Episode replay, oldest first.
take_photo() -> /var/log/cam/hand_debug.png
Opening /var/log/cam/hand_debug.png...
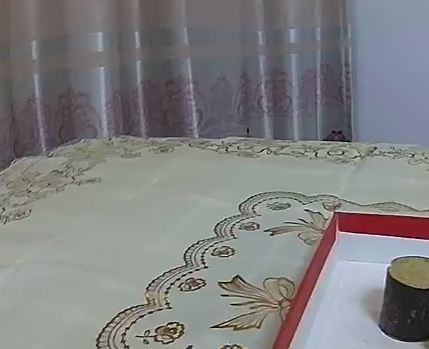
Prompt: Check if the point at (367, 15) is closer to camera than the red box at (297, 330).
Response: No.

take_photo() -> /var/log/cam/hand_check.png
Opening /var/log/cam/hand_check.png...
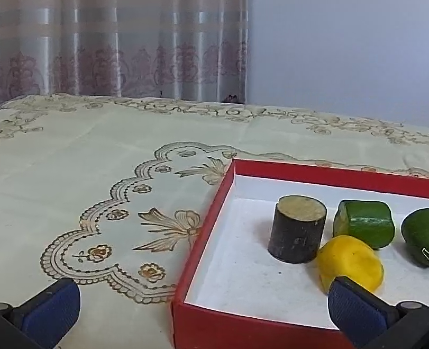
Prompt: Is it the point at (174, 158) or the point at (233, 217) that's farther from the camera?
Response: The point at (174, 158).

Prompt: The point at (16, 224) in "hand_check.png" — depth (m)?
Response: ~0.292 m.

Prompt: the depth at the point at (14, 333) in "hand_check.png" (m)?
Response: ~0.077 m.

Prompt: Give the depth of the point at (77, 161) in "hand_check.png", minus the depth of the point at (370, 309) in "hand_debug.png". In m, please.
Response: 0.157 m.

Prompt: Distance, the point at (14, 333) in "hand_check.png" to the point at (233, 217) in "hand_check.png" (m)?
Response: ~0.244 m.

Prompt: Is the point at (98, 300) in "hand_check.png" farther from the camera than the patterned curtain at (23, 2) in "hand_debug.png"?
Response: No.

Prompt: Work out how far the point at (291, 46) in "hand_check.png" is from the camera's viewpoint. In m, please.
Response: ~1.299 m.

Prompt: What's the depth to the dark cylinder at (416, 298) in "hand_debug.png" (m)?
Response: ~0.222 m.

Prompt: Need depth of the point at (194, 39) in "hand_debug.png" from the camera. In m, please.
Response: ~1.051 m.

